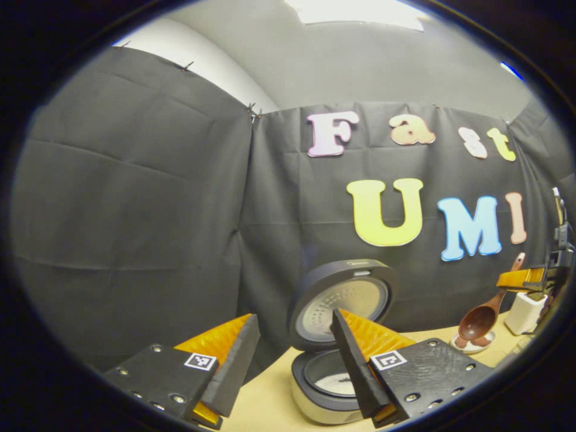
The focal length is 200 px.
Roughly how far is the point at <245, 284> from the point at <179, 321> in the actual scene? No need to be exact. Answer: 431 mm.
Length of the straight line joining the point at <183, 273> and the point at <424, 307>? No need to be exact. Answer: 1109 mm.
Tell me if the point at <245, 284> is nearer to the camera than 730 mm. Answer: No.
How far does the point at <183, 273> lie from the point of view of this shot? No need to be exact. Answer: 680 mm.
